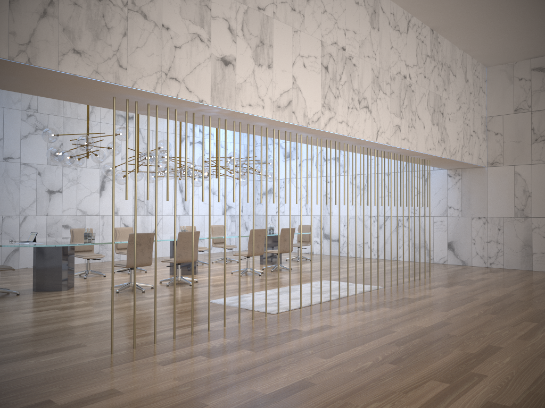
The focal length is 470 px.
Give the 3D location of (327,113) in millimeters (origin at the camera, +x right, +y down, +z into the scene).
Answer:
(770, -1280, 6659)

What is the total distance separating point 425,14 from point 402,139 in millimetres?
2424

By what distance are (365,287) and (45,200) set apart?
8.04m

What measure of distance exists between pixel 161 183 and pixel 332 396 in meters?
11.4

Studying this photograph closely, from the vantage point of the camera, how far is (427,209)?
12.8 metres

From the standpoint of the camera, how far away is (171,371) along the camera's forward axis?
157 inches

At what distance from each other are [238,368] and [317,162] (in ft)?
11.9

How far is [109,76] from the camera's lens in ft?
13.7

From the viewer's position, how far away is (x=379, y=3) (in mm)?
7806

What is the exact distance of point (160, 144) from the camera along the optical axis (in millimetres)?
9146

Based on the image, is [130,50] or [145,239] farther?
[145,239]

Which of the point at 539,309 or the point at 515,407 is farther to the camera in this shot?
the point at 539,309

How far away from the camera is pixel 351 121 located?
281 inches

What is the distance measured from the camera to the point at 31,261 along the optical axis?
37.1ft

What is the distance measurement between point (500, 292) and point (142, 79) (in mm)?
6725

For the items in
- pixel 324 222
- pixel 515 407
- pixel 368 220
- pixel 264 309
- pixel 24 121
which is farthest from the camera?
pixel 324 222

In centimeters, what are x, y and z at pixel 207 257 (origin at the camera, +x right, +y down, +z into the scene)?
(-193, 160, 1408)

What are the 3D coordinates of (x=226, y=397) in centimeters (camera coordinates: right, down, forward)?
(-33, 141, 343)

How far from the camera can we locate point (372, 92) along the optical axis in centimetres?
760

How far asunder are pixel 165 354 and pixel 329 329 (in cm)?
192

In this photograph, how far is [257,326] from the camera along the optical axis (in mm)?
5566

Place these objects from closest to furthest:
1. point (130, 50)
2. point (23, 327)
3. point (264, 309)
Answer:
point (130, 50)
point (23, 327)
point (264, 309)

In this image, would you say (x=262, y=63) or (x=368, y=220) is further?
(x=368, y=220)
